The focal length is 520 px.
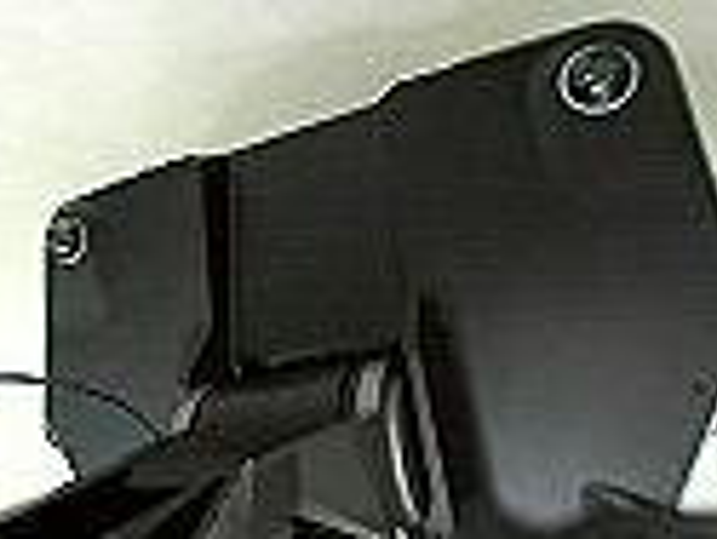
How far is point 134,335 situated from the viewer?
515 mm

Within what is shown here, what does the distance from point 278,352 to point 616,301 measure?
0.287m

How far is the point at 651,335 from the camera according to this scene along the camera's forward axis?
36.9cm

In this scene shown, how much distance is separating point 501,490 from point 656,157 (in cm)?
26.3

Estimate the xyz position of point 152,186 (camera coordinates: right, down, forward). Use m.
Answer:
(-0.217, -0.088, 0.536)

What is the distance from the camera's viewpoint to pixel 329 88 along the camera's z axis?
764 mm

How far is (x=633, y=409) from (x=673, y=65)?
247 millimetres

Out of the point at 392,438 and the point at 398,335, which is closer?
the point at 392,438

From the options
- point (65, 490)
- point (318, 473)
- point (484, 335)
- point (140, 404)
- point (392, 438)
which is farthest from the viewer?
point (140, 404)

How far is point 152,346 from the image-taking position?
50.6cm

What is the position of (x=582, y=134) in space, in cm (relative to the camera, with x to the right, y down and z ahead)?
(16.7, -10.1, 39.4)

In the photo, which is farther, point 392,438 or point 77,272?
point 77,272

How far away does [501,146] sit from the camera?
0.411 metres

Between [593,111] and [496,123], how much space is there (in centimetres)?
6.9

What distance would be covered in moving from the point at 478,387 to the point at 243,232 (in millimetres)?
283

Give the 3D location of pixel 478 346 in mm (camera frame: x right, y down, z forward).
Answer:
(90, 58, 394)

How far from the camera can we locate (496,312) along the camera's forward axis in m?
0.395

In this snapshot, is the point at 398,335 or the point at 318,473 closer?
the point at 318,473

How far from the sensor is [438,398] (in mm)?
392

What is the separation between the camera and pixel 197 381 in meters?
0.469

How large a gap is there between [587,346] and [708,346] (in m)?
0.073

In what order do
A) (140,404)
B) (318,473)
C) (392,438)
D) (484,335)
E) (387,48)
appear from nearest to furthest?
(318,473), (392,438), (484,335), (140,404), (387,48)

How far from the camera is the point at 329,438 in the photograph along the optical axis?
0.298 metres
